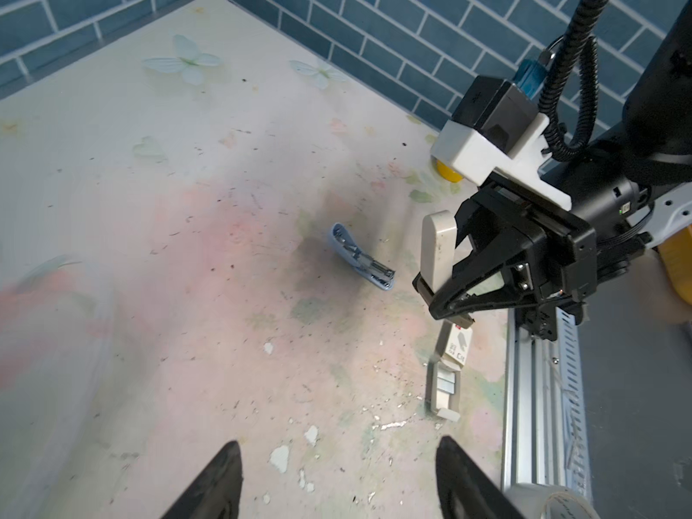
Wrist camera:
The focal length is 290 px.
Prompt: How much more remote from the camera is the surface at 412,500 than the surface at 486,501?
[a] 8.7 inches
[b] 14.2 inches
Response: a

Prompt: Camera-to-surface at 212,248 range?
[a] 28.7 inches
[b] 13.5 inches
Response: b

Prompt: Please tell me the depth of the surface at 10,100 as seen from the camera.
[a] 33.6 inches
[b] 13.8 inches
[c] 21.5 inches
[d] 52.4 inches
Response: b

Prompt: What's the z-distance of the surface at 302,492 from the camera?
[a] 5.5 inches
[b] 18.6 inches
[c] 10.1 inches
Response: c

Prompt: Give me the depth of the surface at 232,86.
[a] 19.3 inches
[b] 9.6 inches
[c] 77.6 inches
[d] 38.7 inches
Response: a

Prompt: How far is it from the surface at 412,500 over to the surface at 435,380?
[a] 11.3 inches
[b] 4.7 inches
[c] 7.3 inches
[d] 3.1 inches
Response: b

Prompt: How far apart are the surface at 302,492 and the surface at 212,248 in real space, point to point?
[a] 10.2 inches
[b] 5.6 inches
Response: a

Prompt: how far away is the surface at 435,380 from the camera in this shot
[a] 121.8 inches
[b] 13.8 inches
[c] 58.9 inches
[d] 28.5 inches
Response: b

